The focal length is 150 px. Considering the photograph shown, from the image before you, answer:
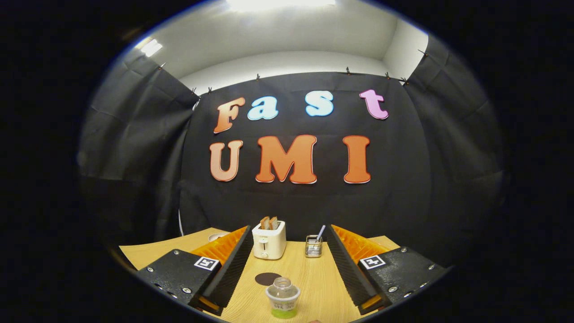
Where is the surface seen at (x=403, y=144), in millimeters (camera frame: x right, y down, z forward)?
(677, -155, 683)

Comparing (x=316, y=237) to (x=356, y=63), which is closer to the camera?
(x=316, y=237)

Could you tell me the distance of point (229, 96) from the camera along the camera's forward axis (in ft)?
3.62

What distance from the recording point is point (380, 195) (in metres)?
0.67

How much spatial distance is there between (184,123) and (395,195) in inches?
68.83

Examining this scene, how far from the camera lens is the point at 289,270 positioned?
383mm

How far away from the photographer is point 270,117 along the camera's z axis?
91.3cm

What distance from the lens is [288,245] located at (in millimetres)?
592

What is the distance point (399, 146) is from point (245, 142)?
956mm

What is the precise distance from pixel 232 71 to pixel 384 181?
8.069 feet

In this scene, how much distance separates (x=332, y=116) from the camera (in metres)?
0.82

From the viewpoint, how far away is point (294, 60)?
1.48 m

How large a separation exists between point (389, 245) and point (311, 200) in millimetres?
506

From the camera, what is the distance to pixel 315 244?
518mm

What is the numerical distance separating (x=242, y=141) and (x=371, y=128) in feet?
2.65

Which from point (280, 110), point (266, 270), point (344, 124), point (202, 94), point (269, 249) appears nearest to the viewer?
point (266, 270)

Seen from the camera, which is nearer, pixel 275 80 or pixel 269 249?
pixel 269 249

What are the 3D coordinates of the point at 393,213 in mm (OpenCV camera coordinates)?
(570, 294, 635)

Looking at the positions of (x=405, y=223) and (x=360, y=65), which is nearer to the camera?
(x=405, y=223)

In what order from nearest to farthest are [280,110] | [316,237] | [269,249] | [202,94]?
[269,249], [316,237], [280,110], [202,94]

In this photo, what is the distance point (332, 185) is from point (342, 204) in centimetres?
12.3

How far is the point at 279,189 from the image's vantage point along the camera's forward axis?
79.0 cm

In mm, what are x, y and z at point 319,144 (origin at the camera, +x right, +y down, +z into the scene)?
(159, -145, 790)
